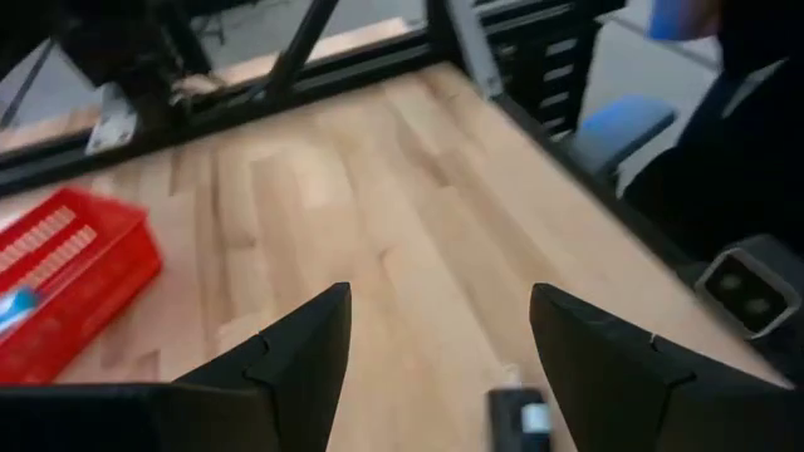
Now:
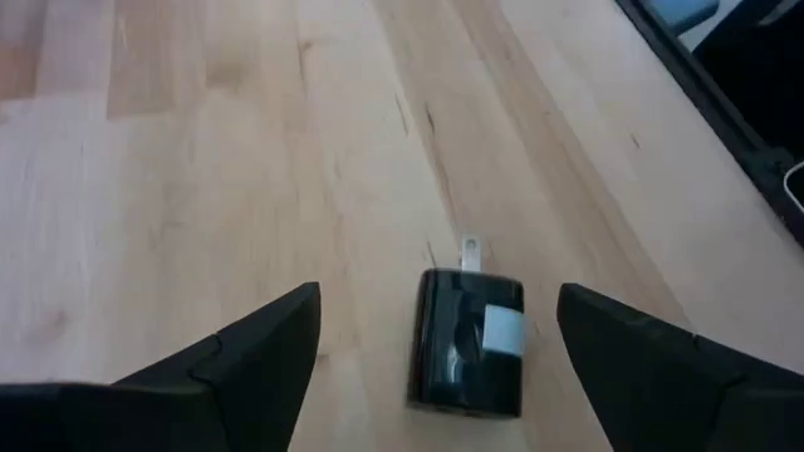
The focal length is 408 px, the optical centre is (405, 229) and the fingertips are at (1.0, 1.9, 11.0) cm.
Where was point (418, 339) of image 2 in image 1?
[495, 439]
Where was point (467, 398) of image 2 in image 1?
out of view
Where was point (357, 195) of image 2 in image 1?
[433, 344]
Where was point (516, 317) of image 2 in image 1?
[542, 408]
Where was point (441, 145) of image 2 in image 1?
[480, 305]
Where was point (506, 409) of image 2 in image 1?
out of view
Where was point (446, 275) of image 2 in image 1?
[502, 392]
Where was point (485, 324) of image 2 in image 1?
[524, 416]
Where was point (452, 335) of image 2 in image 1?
[510, 429]
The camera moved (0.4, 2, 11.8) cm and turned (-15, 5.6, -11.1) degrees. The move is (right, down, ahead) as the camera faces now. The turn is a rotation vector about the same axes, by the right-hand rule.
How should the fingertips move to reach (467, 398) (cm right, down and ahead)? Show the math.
Match in image 1: out of view, so can't triangulate
Depth by eye ≈ 10.6 cm
Right of the camera = (x - centre x) × depth / focal length = (467 - 405) × 10.6 / 408 = 1.6 cm
Down from the camera = (y - centre y) × depth / focal length = (398 - 229) × 10.6 / 408 = 4.4 cm
From the fingertips = (right, down, depth) - fingertips = (1.6, 4.4, 10.6) - (1.0, 1.9, 11.0) = (0.6, 2.5, -0.4) cm
Is that point where the fingertips would close? no
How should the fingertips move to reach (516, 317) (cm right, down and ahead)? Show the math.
Match in image 1: (542, 408)
Lens distortion: small
Corrected for the turn = (542, 408) rotated by (15, -5.6, 11.1) degrees = (467, 306)
Parallax in x = 467 - 516 = -49 px
Pixels from centre = 467 - 405 = 62 px
Depth = (focal length × move right - pixels from centre × move ahead) / parallax = (408 × 0.4 - 62 × 11.8) / (-49) = (163.2 - 731.6) / (-49) = -568.4 / (-49) = 11.6 cm
Right of the camera = (x - centre x) × depth / focal length = (516 - 405) × 11.6 / 408 = 3.2 cm
Down from the camera = (y - centre y) × depth / focal length = (317 - 229) × 11.6 / 408 = 2.5 cm
From the fingertips = (right, down, depth) - fingertips = (3.2, 2.5, 11.6) - (1.0, 1.9, 11.0) = (2.2, 0.6, 0.6) cm
Is that point where the fingertips would close? maybe
